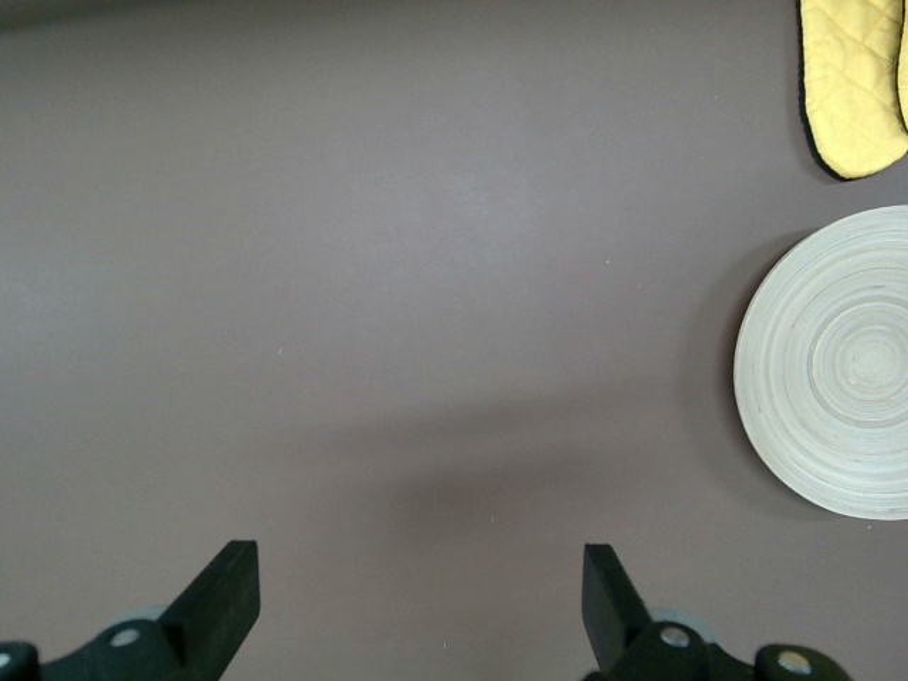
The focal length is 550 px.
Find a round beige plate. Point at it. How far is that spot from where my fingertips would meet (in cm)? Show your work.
Where the fingertips would meet: pixel (424, 554), depth ≈ 16.4 cm
Round beige plate: pixel (820, 355), depth ≈ 53.2 cm
Forward = object depth - fingertip depth = 53.2 - 16.4 = 36.8 cm
Right of the fingertips ≈ 36.4 cm
Down from the fingertips ≈ -5.4 cm
Total distance = √(forward² + right² + down²) = √(36.8² + 36.4² + (-5.4)²) = 52.0 cm
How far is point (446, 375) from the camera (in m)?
0.560
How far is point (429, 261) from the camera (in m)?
0.550
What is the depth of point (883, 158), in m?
0.512
